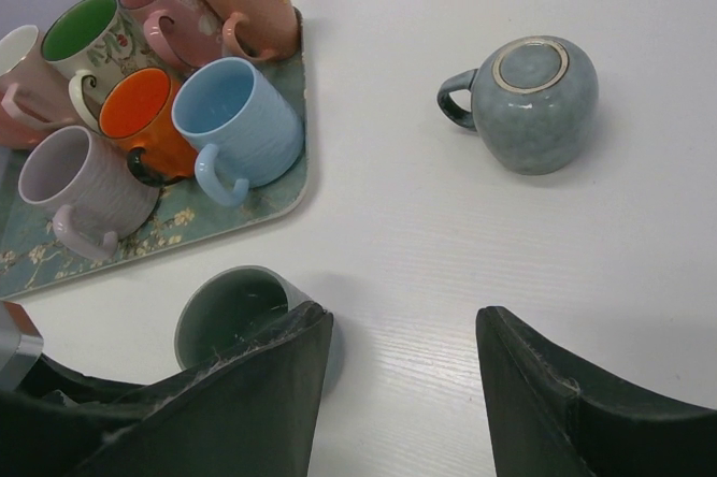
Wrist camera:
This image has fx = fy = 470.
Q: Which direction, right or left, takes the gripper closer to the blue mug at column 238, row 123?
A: left
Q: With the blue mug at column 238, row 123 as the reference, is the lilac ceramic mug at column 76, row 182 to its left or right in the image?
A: left
